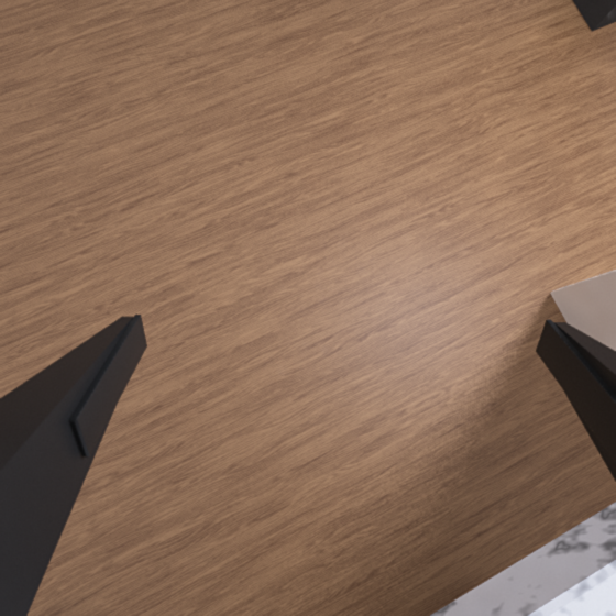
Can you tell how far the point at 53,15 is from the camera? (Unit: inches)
From the lens, the point at 53,15 is about 40 inches away.

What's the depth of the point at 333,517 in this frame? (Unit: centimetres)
The distance between the lens and the point at 333,517 is 89 centimetres.

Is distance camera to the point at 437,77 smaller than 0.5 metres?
No.

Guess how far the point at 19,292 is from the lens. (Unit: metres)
The point at 19,292 appears at a camera distance of 0.91 metres.

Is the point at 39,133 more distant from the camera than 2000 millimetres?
No.

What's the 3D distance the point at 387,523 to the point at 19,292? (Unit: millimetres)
distance from the point at 387,523 to the point at 19,292 is roughly 870 millimetres

